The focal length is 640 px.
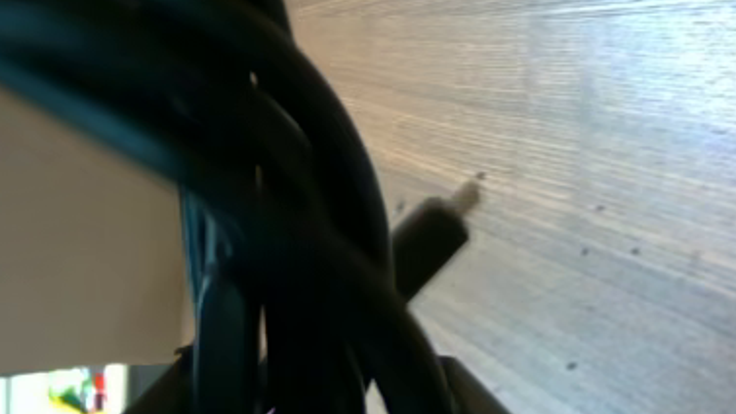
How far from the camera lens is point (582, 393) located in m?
0.303

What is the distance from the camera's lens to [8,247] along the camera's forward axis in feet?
2.571

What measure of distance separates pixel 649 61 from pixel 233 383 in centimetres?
24.2

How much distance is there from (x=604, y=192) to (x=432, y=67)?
14.7cm

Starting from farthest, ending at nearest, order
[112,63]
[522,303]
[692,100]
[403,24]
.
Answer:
[403,24], [522,303], [692,100], [112,63]

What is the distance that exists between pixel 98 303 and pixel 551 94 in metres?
0.744

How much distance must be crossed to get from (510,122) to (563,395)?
136 millimetres

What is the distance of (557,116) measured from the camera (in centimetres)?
30.8

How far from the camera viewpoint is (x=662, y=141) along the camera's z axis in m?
0.262

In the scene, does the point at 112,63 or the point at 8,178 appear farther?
the point at 8,178

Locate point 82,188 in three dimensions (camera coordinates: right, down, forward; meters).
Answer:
(-0.376, -0.024, 0.812)

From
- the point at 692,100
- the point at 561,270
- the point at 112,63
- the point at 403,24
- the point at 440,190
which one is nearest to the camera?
the point at 112,63

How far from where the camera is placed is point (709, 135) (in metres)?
0.246

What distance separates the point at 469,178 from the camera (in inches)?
14.37

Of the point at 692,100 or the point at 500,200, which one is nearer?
the point at 692,100

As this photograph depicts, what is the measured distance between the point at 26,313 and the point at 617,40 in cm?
80.6

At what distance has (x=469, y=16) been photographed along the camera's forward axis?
36.0cm

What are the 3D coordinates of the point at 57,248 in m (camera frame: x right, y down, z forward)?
(-0.410, 0.055, 0.816)

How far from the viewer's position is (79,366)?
2.867 feet

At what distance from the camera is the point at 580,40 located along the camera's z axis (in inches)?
11.59

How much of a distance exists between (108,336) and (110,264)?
0.107m

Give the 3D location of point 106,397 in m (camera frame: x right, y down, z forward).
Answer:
(-0.897, 0.650, 2.166)
